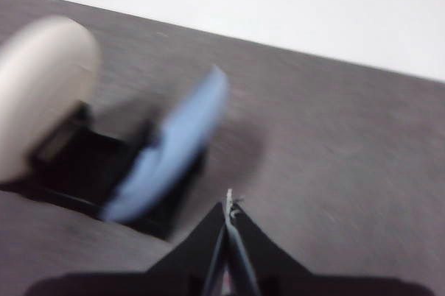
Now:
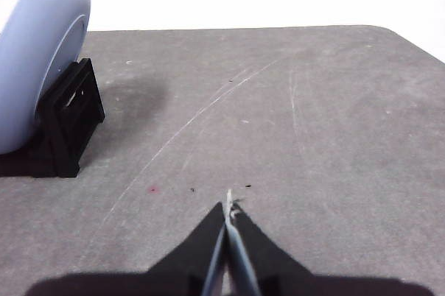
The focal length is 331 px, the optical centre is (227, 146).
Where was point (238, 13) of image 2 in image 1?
[362, 52]
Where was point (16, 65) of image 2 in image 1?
[157, 194]
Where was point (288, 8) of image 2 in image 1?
[420, 61]
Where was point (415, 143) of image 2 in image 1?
out of view
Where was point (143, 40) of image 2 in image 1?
[257, 62]
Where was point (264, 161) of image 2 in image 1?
hidden
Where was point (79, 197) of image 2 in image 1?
hidden
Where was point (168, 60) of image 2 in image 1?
[276, 101]
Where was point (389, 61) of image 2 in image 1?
out of view
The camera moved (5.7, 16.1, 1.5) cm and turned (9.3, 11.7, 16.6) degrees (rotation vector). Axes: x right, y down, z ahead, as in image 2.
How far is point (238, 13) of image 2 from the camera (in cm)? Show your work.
Match in image 1: (362, 52)
Lens distortion: small
Without the rotation = (362, 52) rotated by (-9.3, -11.7, -16.6) degrees = (264, 89)
Disparity in y = 89 - 13 = 76 px
Pixels from centre = 89 - 146 = -57 px
Depth = (focal length * move down - pixels from centre * move ahead) / disparity = (331 * 16.1 - (-57) * 1.5) / 76 = (5329.1 - (-85.5)) / 76 = 5414.6 / 76 = 71.2 cm
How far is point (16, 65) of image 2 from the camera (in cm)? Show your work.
Match in image 1: (157, 194)
Lens distortion: small
Without the rotation = (157, 194) rotated by (-9.3, -11.7, -16.6) degrees = (105, 286)
Disparity in y = 286 - 65 = 221 px
Pixels from centre = 286 - 146 = 140 px
Depth = (focal length * move down - pixels from centre * move ahead) / disparity = (331 * 16.1 - 140 * 1.5) / 221 = (5329.1 - 210) / 221 = 5119.1 / 221 = 23.2 cm
